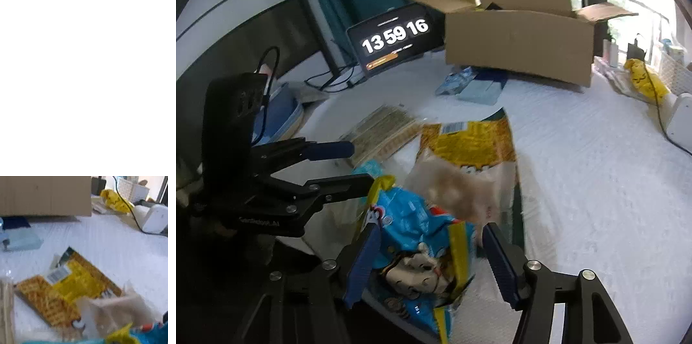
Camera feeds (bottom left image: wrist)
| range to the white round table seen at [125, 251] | 35.7 cm |
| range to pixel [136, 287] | 26.8 cm |
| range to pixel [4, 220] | 30.6 cm |
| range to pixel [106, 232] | 41.3 cm |
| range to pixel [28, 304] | 18.2 cm |
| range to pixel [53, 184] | 33.0 cm |
